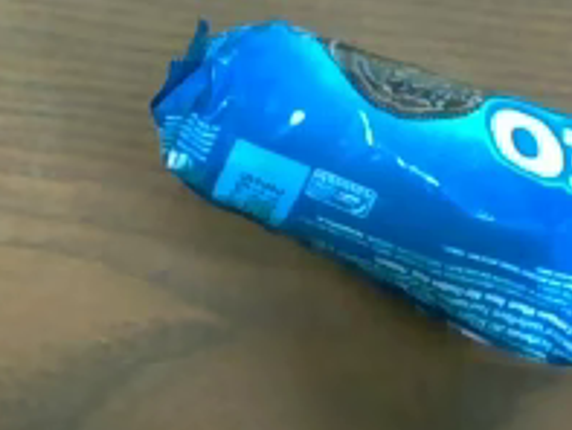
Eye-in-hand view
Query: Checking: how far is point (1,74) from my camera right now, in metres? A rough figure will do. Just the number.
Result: 0.24
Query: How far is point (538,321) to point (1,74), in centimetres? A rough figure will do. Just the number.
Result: 14
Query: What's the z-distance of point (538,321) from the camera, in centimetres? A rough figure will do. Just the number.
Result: 22
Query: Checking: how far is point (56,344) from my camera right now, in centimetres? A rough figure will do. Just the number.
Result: 21
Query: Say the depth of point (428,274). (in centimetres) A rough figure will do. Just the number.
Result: 22
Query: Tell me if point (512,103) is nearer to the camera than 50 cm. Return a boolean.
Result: True
